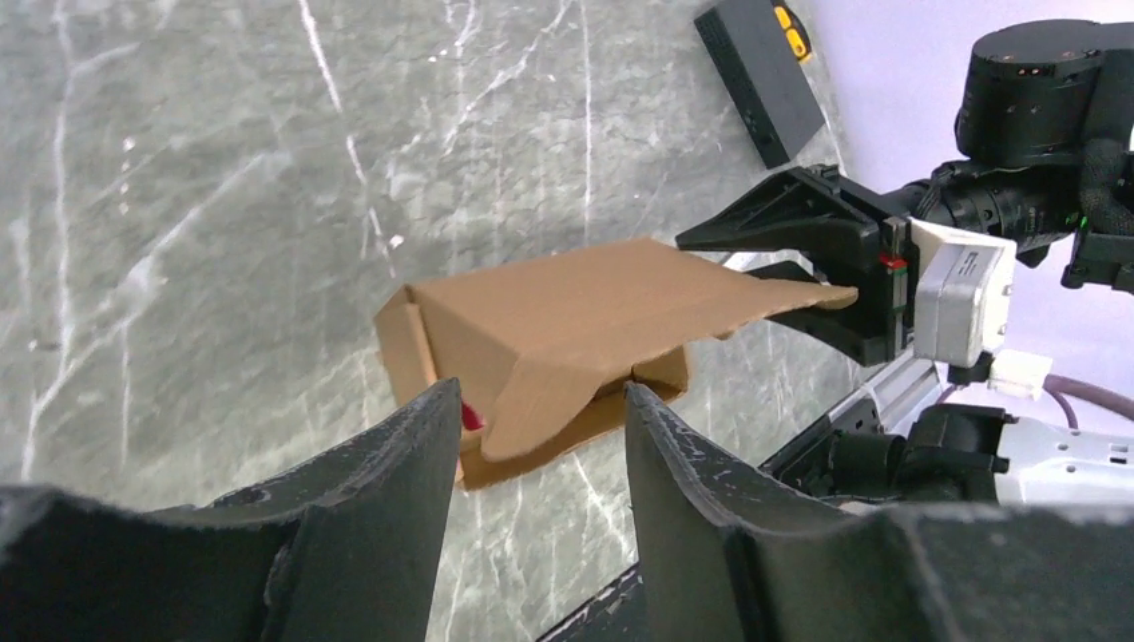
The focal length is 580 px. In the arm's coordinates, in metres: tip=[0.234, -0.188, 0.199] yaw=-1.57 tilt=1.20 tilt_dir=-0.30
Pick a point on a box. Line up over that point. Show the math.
Box: at (548, 328)
Spot straight below the gripper: (331, 417)
Error right in the picture ~ 0.049 m
Error up in the picture ~ 0.033 m
Picture right, in the arm's axes = (cos(yaw), sin(yaw)) = (cos(-1.57), sin(-1.57)) = (0.001, -1.000)
Picture up, in the arm's axes = (-sin(yaw), cos(yaw)) = (1.000, 0.001)
Move = error right * picture right + error up * picture up = 0.049 * (0.001, -1.000) + 0.033 * (1.000, 0.001) = (0.033, -0.049) m
Goal = tip + move = (0.234, -0.188) + (0.033, -0.049) = (0.267, -0.237) m
Distance to move = sqrt(0.033**2 + (-0.049)**2) = 0.059 m
Lined up before moving (within 0.02 m)? 0.059 >= 0.02, so no
